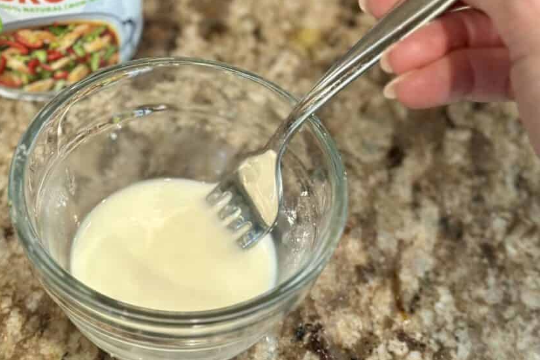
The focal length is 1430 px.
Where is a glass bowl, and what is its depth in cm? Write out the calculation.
Pixel: (177, 147)
Opposite edges: (16, 152), (335, 243)
Span in the image = sqrt((335 - 16)^2 + (243 - 152)^2) = 332 px
Physical span ≈ 11.1 cm
Depth = focal length * physical span / span in the image = 1430 * 11.1 / 332 = 47.8 cm
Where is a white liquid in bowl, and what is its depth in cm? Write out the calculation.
Pixel: (169, 250)
Opposite edges: (78, 232), (275, 272)
Span in the image = sqrt((275 - 78)^2 + (272 - 232)^2) = 201 px
Physical span ≈ 6.6 cm
Depth = focal length * physical span / span in the image = 1430 * 6.6 / 201 = 47.0 cm
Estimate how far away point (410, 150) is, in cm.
53.5
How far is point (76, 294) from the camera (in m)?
0.416
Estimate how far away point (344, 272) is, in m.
0.495
